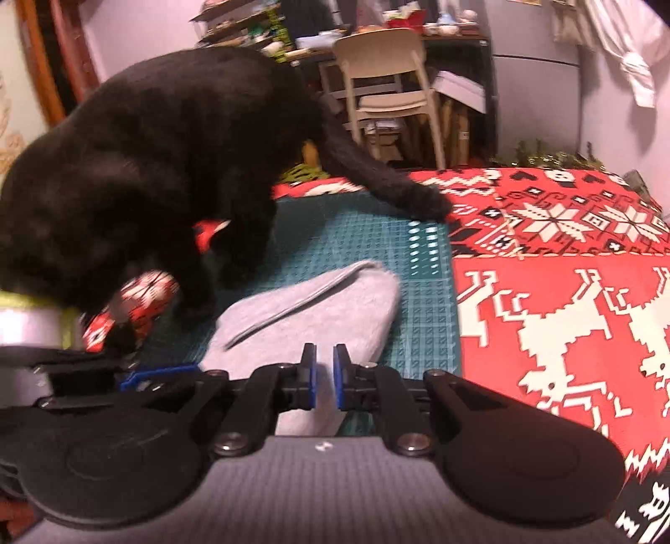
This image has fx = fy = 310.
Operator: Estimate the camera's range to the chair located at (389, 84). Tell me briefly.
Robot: The depth of the chair located at (389, 84) is 152.7 cm.
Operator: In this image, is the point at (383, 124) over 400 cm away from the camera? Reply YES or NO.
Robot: NO
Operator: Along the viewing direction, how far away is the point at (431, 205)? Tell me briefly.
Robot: The camera depth at the point at (431, 205) is 32.5 cm.
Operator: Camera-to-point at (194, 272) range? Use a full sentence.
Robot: The z-distance from the camera to the point at (194, 272) is 27.0 cm.
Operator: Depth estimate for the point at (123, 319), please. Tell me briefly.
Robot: The point at (123, 319) sits 27.7 cm from the camera.
